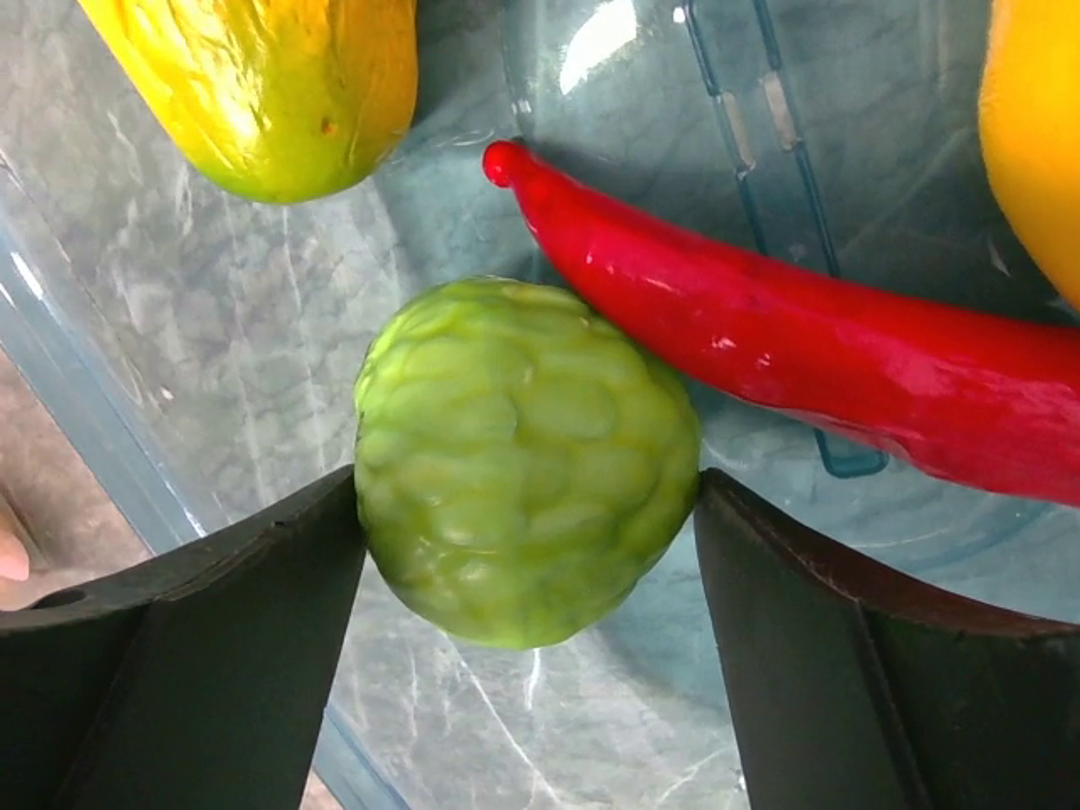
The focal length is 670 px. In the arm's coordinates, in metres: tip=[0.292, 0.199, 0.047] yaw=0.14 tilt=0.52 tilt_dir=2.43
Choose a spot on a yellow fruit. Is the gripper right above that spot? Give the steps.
Yellow fruit: at (287, 97)
Spot straight below the gripper: (529, 483)
Offset right in the image ~ -0.036 m
Offset up in the image ~ 0.080 m
Image right, in the arm's axes = (cos(yaw), sin(yaw)) = (cos(0.14), sin(0.14)) = (0.990, 0.140)
Image up, in the arm's axes = (-sin(yaw), cos(yaw)) = (-0.140, 0.990)
Move = offset right * image right + offset up * image up = -0.036 * (0.990, 0.140) + 0.080 * (-0.140, 0.990) = (-0.047, 0.074) m
New position = tip + move = (0.292, 0.199) + (-0.047, 0.074) = (0.245, 0.273) m
Length of the move = sqrt((-0.047)**2 + 0.074**2) = 0.088 m
Lined up (within 0.02 m)? 0.088 >= 0.02, so no
